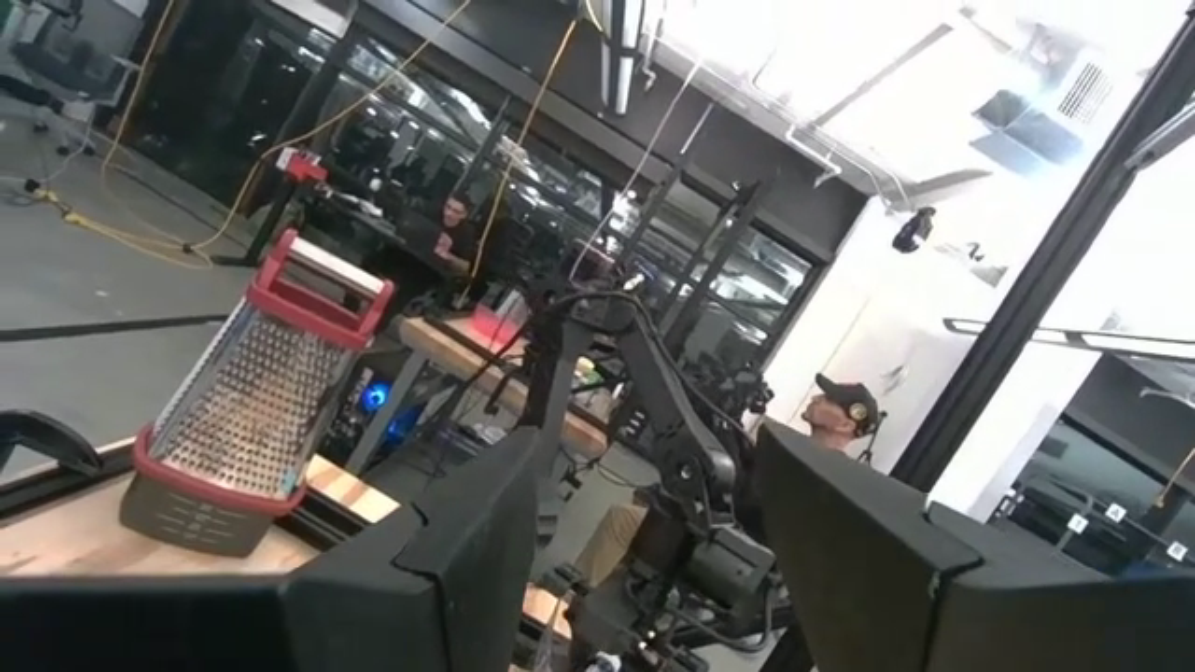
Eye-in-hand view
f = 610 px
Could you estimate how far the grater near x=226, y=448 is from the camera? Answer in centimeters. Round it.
56 centimeters
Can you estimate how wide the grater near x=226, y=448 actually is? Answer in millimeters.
125 millimeters
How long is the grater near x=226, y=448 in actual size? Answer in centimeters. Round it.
31 centimeters
